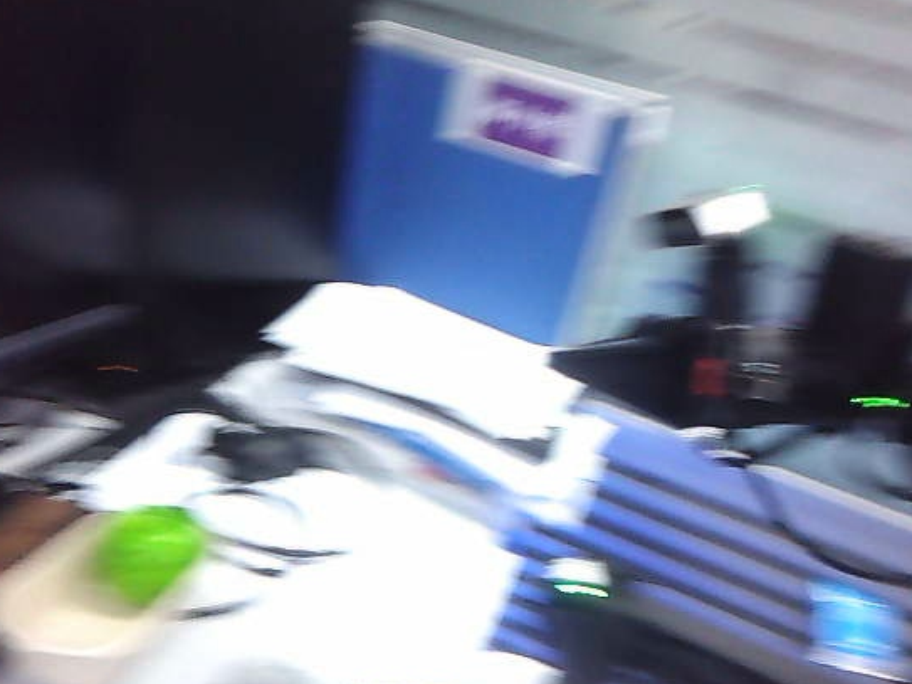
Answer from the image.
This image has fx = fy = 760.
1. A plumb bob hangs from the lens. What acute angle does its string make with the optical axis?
Around 66°
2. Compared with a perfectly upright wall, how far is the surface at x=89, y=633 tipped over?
Around 86°
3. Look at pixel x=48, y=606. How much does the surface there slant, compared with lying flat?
Around 73°
